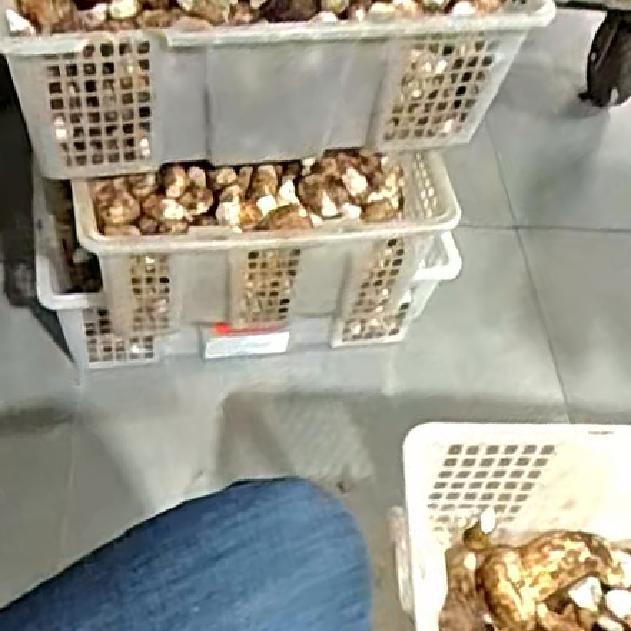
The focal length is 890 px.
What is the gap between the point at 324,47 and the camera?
71.9 centimetres

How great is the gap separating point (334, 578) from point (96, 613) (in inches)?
4.56

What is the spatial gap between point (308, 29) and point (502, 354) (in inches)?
21.31

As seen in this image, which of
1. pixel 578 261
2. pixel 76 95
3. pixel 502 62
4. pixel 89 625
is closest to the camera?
pixel 89 625

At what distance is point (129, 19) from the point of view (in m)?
0.725

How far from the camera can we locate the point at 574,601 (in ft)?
2.435

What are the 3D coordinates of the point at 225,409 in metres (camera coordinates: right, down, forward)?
(-0.106, 0.110, 1.034)

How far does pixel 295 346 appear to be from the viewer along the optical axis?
1068 millimetres

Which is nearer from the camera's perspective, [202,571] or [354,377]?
[202,571]

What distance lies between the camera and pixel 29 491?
3.170ft

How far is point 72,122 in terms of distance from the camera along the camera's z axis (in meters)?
0.734

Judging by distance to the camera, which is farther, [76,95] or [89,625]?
[76,95]

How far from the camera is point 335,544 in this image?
0.451m

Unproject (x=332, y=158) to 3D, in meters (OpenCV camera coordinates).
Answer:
(0.016, -0.152, 0.852)

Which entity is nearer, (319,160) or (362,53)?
(362,53)

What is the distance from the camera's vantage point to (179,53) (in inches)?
27.24

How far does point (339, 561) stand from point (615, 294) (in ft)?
2.850

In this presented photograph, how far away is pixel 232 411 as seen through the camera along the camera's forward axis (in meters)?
1.029

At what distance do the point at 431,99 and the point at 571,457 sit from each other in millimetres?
334

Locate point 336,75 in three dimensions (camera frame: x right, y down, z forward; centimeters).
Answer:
(1.8, -20.4, 74.9)

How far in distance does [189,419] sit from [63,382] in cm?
18.3

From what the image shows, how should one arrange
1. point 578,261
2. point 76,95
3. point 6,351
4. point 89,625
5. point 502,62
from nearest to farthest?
point 89,625
point 76,95
point 502,62
point 6,351
point 578,261

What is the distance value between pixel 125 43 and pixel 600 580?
0.576 metres
